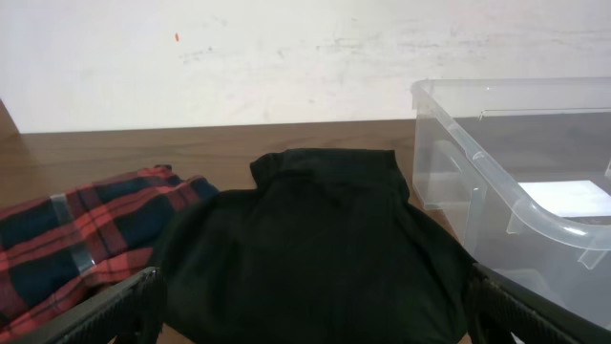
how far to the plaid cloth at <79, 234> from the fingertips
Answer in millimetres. 273 millimetres
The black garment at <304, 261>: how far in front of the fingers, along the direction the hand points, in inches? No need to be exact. 5 inches
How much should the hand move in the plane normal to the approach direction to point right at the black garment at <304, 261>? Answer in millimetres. left: 2 millimetres, down: 115 millimetres
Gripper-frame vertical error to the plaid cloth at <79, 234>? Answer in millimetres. down: 99 millimetres
